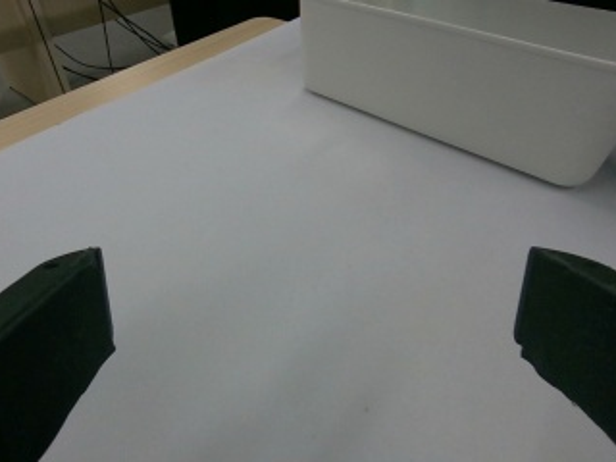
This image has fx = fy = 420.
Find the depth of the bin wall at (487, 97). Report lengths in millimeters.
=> approx. 313 millimeters
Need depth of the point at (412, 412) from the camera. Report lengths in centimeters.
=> approx. 20 centimeters
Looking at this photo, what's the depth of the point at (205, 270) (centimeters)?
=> approx. 26 centimeters
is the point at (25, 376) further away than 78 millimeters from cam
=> no
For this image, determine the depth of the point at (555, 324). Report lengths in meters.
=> approx. 0.09 meters
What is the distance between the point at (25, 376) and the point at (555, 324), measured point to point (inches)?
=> approx. 4 inches
